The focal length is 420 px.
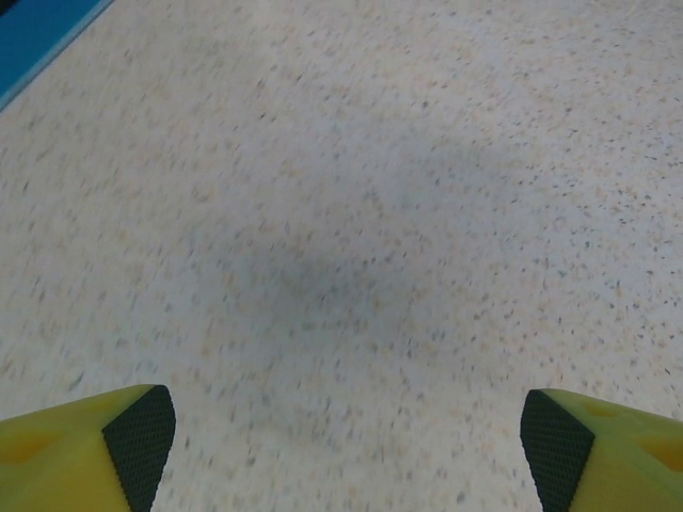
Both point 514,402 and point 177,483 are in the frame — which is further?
point 514,402

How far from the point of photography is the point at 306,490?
175 mm

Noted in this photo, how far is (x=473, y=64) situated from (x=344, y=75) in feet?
0.293

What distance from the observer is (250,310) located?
0.204 meters

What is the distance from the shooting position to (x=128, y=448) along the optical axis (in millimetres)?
77

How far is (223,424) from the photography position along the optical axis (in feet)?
0.601

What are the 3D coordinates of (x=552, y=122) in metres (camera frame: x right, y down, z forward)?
(0.135, -0.085, 0.264)

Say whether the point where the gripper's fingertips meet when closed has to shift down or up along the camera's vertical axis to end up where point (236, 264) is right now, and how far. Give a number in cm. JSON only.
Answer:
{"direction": "up", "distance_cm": 3.0}

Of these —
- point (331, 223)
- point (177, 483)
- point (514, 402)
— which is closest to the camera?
point (177, 483)

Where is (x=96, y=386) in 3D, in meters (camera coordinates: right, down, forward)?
(-0.111, 0.059, 0.186)

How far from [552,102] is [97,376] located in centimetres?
30.5

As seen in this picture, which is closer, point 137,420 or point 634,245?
point 137,420

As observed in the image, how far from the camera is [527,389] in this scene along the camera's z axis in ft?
0.650

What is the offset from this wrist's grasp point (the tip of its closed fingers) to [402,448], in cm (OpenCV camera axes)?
(2.6, 5.2, 9.1)

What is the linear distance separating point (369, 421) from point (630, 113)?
0.259 meters

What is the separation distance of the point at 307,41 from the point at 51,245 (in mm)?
199

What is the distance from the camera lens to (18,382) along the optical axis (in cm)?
18.4

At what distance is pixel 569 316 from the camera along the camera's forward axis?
0.214 meters

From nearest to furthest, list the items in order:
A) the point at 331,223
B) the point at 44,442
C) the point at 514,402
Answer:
the point at 44,442, the point at 514,402, the point at 331,223

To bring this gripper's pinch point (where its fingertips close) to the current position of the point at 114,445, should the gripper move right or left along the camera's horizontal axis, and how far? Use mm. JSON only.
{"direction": "left", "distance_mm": 41}

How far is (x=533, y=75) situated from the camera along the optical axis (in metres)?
0.279

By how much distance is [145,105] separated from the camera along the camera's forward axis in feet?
0.815

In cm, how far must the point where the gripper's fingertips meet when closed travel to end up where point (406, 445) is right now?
10.9

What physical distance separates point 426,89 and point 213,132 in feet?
0.449

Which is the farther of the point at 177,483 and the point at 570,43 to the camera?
the point at 570,43

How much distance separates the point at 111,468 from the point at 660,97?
1.180ft

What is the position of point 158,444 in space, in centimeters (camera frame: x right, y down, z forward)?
(-3.9, 4.0, 8.8)
